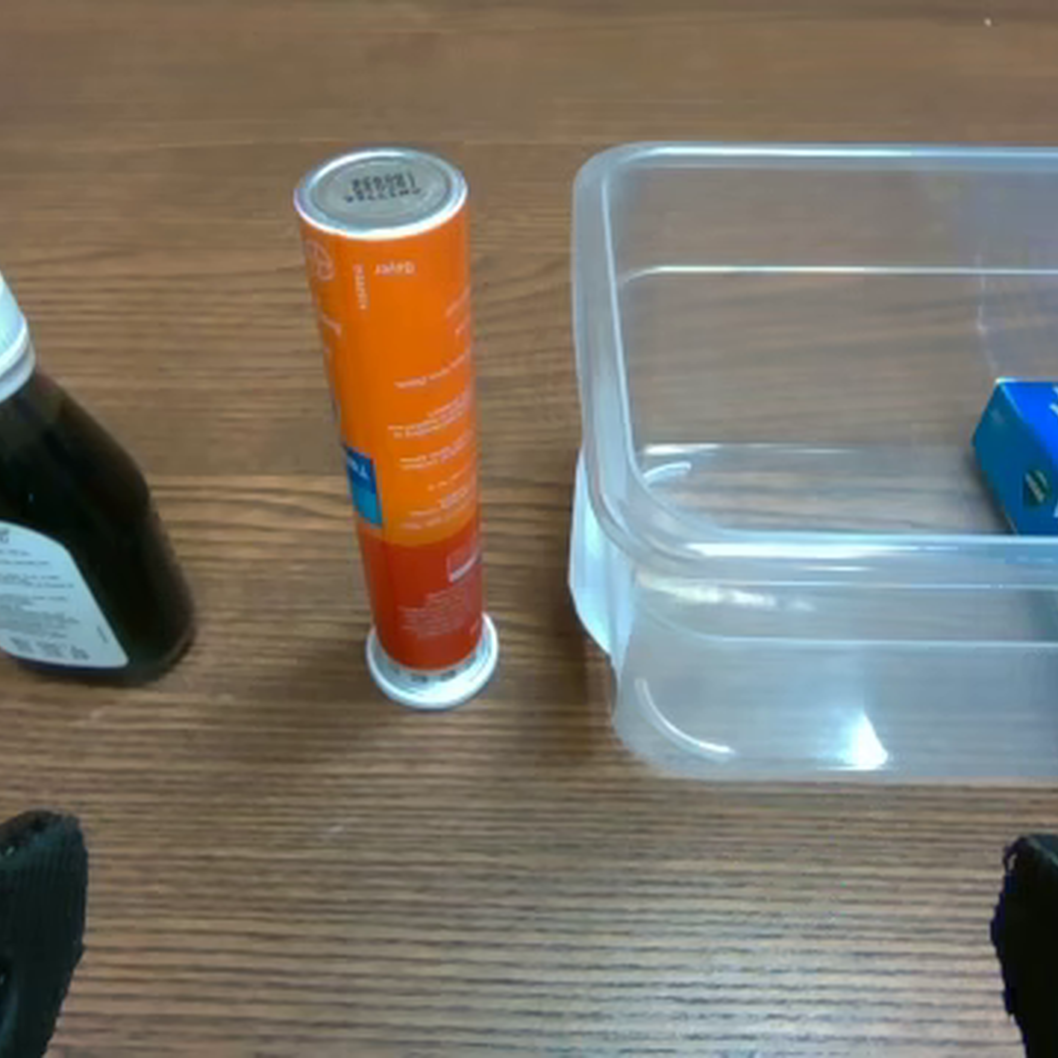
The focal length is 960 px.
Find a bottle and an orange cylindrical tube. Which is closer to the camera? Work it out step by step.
Bottle: at (36, 524), depth ≈ 20.0 cm
Orange cylindrical tube: at (380, 201), depth ≈ 14.9 cm
Depths: 14.9 < 20.0
Closer to the camera: orange cylindrical tube
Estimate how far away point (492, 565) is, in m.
0.276
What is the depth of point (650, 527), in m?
0.167
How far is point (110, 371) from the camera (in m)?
0.327
